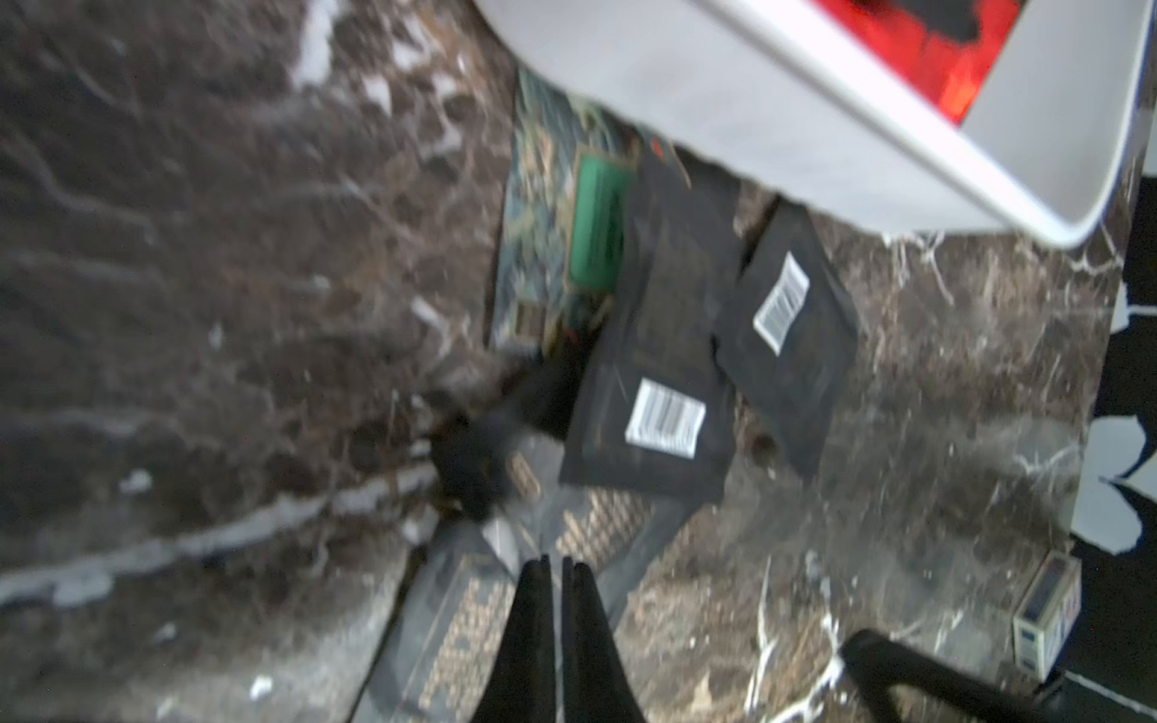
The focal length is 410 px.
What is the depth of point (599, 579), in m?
0.137
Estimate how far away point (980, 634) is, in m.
0.322
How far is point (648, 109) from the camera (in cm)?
10.7
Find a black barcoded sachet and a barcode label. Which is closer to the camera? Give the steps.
Black barcoded sachet: pixel (789, 320), depth: about 15.8 cm
Barcode label: pixel (669, 415), depth: about 12.3 cm
Comparison: 12.3 < 15.8
Closer to the camera: barcode label
